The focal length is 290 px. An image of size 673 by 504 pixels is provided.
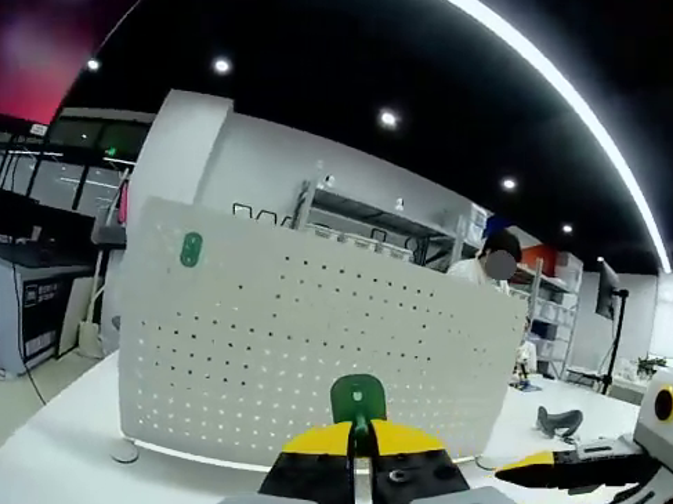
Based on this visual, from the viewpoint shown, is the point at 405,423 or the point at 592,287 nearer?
the point at 405,423

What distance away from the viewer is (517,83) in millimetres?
1797

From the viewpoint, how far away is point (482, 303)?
1.560 ft

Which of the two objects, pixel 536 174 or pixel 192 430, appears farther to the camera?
pixel 536 174

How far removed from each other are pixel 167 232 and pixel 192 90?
301.8cm

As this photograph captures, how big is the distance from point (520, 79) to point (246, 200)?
106.34 inches

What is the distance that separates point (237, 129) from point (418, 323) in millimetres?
2925

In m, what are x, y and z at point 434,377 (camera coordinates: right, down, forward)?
(0.165, 0.210, 0.440)

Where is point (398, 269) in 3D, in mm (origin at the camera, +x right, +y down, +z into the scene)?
(93, 26, 428)

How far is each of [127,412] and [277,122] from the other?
3031 millimetres

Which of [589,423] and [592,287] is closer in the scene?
[589,423]

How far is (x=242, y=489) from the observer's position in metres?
0.291

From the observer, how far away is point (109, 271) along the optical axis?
195.8 cm

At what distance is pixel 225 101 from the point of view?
7.974 feet

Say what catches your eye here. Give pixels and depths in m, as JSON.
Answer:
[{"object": "white pegboard", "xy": [321, 348], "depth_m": 0.390}, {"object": "long light strip", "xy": [570, 89], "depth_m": 1.155}, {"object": "green hook", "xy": [358, 398], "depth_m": 0.116}]

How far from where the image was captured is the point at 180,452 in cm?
31.9

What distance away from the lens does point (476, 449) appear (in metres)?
0.471

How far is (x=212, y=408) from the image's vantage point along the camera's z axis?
1.119 feet
